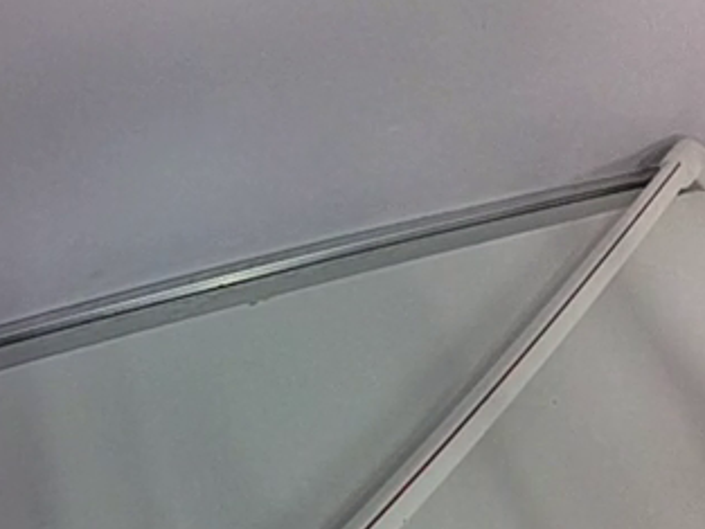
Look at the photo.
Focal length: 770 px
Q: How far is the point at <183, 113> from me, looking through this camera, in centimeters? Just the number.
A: 46.9
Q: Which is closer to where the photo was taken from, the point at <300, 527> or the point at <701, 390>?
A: point at <300, 527>
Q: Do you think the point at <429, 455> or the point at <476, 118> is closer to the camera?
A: point at <429, 455>
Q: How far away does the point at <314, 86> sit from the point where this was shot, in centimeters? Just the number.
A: 49.3
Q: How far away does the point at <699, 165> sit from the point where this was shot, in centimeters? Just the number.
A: 65.3
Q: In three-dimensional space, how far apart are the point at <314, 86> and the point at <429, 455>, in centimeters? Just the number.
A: 24.9
